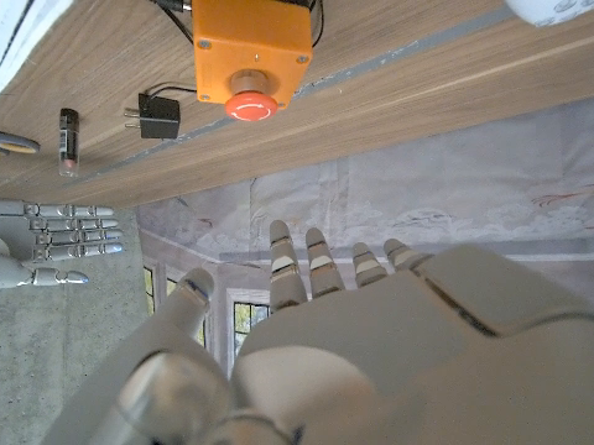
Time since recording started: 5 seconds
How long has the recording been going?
The recording has been going for 5 seconds.
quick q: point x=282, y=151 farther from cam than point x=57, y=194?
no
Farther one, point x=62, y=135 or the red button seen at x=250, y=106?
point x=62, y=135
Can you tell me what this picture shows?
Robotic hands are seen close to a wooden surface holding a few small items, with a patterned wall hanging or backdrop, windows and a grey concrete-like area beyond.
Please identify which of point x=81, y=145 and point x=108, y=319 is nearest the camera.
point x=81, y=145
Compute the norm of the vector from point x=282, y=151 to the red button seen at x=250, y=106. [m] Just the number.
0.340
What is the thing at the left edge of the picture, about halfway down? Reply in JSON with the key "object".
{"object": "robotic hand"}
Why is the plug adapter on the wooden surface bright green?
The plug adapter isn't green; it's black.
